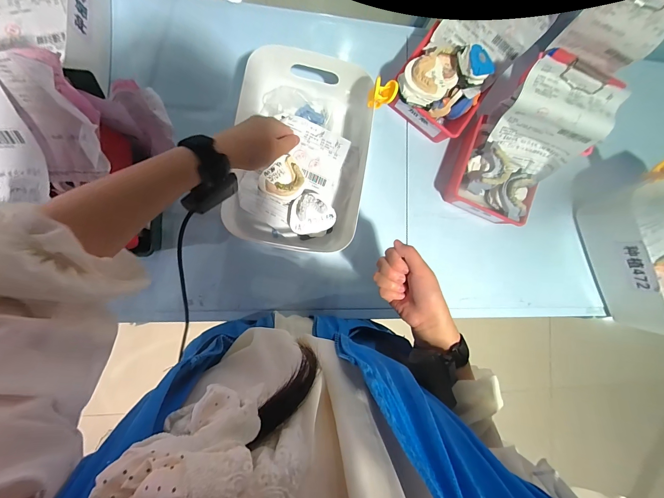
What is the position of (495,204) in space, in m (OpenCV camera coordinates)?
(0.323, -0.087, 0.585)

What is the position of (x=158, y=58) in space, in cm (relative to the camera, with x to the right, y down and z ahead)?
(-31.5, -34.6, 54.1)

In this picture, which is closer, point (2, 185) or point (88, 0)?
point (2, 185)

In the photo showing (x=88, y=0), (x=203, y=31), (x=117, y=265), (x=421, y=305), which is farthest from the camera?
(x=203, y=31)

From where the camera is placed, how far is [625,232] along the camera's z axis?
60.3 cm

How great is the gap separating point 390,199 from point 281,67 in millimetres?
301

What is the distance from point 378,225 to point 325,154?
0.17 metres

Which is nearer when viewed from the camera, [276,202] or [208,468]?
[208,468]

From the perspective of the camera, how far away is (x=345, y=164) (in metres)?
0.55

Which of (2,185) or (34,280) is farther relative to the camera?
(2,185)

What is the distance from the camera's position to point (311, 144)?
0.55 m

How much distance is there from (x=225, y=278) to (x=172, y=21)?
0.49m

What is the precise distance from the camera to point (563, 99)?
468 mm

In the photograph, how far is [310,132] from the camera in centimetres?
54.6

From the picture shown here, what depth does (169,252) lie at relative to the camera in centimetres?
51.4

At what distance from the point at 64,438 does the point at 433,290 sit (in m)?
0.36

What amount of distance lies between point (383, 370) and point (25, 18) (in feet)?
2.47

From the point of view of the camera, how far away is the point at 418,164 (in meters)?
0.61

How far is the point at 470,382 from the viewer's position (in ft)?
1.21

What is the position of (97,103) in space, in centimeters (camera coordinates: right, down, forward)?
(-27.2, -16.9, 34.5)

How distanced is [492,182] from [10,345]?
63.5cm

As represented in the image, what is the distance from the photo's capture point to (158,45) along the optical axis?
0.54 metres

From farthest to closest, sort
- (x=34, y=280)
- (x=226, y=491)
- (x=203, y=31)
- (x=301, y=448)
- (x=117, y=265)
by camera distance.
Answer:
(x=203, y=31) → (x=117, y=265) → (x=34, y=280) → (x=301, y=448) → (x=226, y=491)
